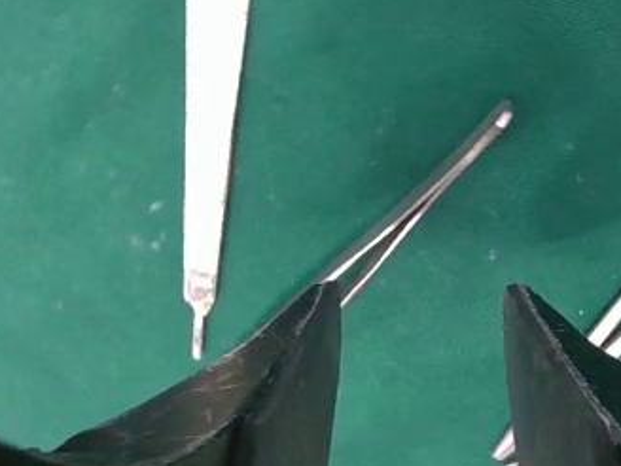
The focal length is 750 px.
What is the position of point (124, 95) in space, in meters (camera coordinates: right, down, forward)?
(-0.039, -0.029, 0.166)

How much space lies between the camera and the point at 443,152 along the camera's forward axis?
15.1cm

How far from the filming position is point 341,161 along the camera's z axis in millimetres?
160

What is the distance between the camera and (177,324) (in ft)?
0.682

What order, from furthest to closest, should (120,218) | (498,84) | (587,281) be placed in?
(120,218), (587,281), (498,84)

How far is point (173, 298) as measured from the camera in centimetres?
20.2

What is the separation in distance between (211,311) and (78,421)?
0.252 feet

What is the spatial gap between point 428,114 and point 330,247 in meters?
0.043

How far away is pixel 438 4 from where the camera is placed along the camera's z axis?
0.133 meters

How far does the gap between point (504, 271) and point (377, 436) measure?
0.073m

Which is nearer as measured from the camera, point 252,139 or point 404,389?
point 252,139

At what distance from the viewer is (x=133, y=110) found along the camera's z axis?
0.168m

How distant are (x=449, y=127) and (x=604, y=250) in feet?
0.144

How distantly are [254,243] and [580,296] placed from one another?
0.253ft

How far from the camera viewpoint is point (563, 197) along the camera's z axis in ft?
0.490

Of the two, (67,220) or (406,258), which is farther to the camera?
(67,220)

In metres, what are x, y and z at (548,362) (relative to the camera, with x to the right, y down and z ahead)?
(0.032, 0.018, 0.099)

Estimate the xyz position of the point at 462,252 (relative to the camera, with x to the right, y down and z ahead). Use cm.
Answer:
(3.4, 0.4, 16.5)

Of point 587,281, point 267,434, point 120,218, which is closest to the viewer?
point 267,434

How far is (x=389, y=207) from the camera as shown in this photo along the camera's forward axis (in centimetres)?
16.4

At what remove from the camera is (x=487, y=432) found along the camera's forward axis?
20.0 cm

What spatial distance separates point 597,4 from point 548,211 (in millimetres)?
45

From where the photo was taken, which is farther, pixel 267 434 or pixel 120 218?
pixel 120 218
